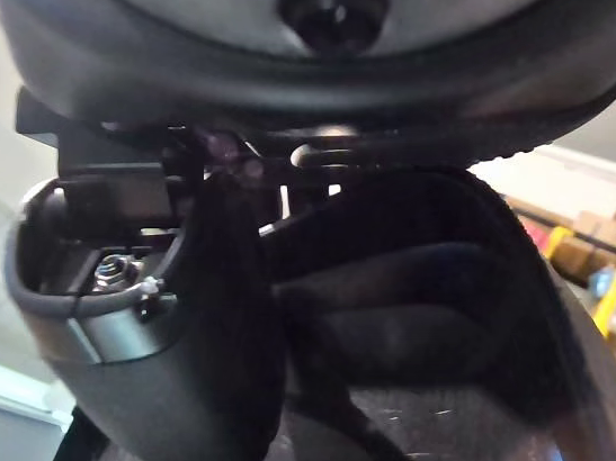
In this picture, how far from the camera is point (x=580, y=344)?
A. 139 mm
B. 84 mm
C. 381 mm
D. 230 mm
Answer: B.
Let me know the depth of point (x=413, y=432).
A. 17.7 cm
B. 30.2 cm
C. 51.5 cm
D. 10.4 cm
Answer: D.
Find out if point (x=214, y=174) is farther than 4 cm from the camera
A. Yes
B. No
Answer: A.
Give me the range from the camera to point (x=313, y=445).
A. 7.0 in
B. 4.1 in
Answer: B.
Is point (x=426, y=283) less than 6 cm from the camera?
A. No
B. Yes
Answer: A.
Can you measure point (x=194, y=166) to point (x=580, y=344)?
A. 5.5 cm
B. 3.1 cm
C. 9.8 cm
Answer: C.
